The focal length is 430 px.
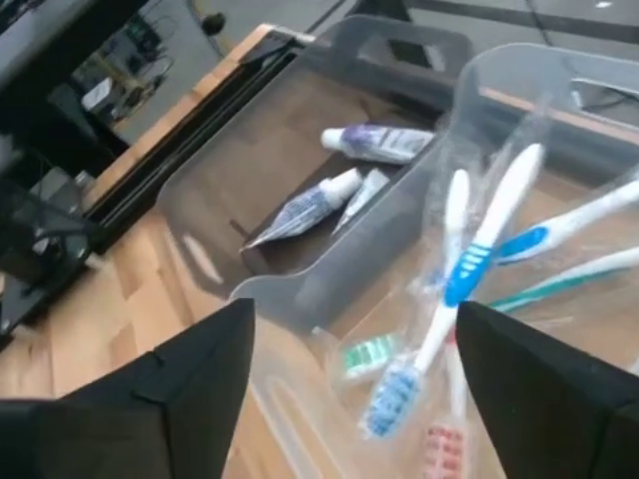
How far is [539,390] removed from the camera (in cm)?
7.2

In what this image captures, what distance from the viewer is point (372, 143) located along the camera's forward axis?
309 millimetres

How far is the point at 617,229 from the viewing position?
0.685ft

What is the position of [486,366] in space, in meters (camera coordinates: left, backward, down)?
(-0.035, -0.089, 0.027)

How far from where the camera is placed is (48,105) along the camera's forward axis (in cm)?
69.1

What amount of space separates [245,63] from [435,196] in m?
0.37

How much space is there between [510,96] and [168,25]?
4779mm

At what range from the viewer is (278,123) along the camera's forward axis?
42.6cm

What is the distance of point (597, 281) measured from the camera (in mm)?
202

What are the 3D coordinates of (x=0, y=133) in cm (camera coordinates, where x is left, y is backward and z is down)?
(49.6, -66.8, -16.5)

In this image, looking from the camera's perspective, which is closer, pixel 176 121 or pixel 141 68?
pixel 176 121

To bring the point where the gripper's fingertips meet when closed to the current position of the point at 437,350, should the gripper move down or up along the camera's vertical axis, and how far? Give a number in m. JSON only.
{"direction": "down", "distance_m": 0.031}

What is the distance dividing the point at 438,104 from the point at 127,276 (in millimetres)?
328

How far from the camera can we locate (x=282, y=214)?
1.034 ft

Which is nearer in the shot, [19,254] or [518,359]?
[518,359]

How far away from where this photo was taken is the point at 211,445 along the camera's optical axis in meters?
0.08

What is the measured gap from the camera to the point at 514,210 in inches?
7.83

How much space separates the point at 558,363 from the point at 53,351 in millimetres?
466

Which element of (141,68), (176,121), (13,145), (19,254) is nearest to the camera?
(19,254)

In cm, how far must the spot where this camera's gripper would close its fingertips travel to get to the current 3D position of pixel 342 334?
14.6

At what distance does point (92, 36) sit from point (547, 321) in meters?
0.75

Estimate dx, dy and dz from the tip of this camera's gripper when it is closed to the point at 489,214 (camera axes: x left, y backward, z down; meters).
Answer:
(-0.069, -0.093, -0.031)

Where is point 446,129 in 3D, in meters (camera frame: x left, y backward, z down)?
(-0.066, -0.224, -0.057)

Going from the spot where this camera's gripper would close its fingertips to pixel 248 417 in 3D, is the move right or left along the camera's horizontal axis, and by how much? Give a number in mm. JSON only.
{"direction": "left", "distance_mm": 55}

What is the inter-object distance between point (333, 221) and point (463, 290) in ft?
0.42

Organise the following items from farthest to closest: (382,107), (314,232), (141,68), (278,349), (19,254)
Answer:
1. (141,68)
2. (19,254)
3. (382,107)
4. (314,232)
5. (278,349)

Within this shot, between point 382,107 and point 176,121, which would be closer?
point 382,107
